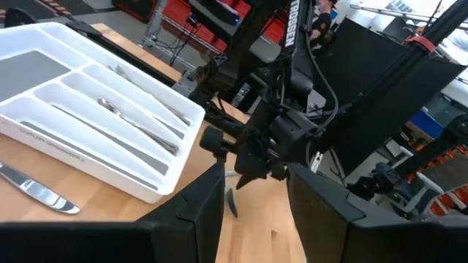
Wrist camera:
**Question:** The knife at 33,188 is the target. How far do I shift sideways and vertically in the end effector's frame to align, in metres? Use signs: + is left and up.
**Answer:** 0.275, -0.116

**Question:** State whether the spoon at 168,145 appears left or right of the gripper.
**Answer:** left

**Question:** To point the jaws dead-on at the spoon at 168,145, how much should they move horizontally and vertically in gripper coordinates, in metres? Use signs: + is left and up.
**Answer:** 0.154, -0.139

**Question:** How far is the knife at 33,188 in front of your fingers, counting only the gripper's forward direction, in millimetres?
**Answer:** 165

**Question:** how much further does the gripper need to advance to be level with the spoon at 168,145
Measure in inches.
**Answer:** 14.3

